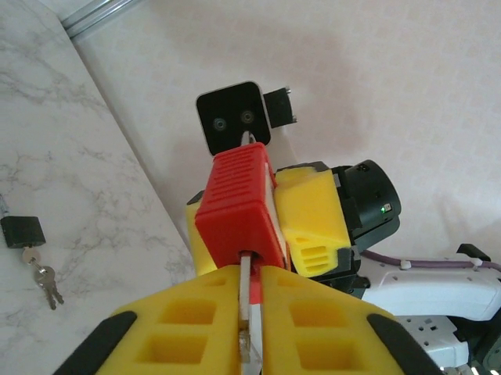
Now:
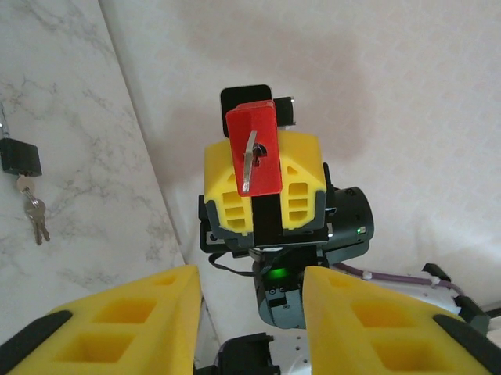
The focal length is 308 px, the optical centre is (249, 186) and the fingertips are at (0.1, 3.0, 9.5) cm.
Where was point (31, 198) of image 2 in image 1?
[38, 267]
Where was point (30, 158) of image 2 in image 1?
[32, 230]
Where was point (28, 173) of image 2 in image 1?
[32, 244]
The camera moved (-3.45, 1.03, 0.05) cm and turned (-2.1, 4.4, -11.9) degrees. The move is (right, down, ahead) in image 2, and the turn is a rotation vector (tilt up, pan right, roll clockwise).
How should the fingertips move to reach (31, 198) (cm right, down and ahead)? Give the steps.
In image 1: (38, 267)
Lens distortion: small
With the camera's turn undone = (38, 267) rotated by (2.1, -4.4, 11.9) degrees = (-9, 210)
Shift in x = -9 - 31 = -40 px
Pixels from centre = -9 - 249 = -258 px
Depth = (focal length * move right - pixels from centre * move ahead) / shift = (308 * (-3.45) - (-258) * 0.05) / (-40) = (-1062.6 - (-12.9)) / (-40) = -1049.7 / (-40) = 26.2 cm
Right of the camera ~ -18.8 cm
Down from the camera ~ 1.0 cm
From the fingertips = (right, down, depth) - fingertips = (-18.8, 1.0, 26.2) - (0.1, 3.0, 9.5) = (-18.9, -2.0, 16.7) cm
Is that point where the fingertips would close? no
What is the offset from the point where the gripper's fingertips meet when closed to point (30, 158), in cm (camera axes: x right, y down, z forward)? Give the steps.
In image 1: (32, 230)
Lens distortion: small
With the camera's turn undone = (32, 230) rotated by (2.1, -4.4, 11.9) degrees = (-8, 170)
Shift in x = -8 - 30 = -38 px
Pixels from centre = -8 - 249 = -257 px
Depth = (focal length * move right - pixels from centre * move ahead) / shift = (308 * (-3.45) - (-257) * 0.05) / (-38) = (-1062.6 - (-12.85)) / (-38) = -1049.75 / (-38) = 27.6 cm
Right of the camera ~ -19.9 cm
Down from the camera ~ -2.5 cm
From the fingertips = (right, down, depth) - fingertips = (-19.9, -2.5, 27.6) - (0.1, 3.0, 9.5) = (-20.0, -5.5, 18.1) cm
Is that point where the fingertips would close? no
